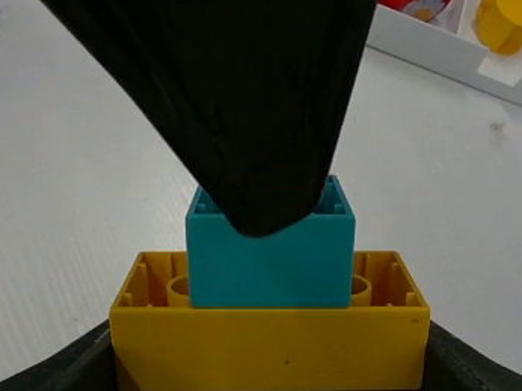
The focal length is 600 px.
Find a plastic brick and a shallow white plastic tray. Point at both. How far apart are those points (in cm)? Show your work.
Plastic brick: at (297, 267), depth ≈ 11.4 cm
Shallow white plastic tray: at (445, 46), depth ≈ 41.8 cm
Offset across the image ≈ 18.7 cm
Depth offset = 41.8 − 11.4 = 30.4 cm
Total distance = √(offset across the image² + depth offset²) = √(18.7² + 30.4²) = 35.7 cm
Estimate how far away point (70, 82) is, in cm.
38.0
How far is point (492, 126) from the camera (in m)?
0.43
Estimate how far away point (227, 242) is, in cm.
11.2
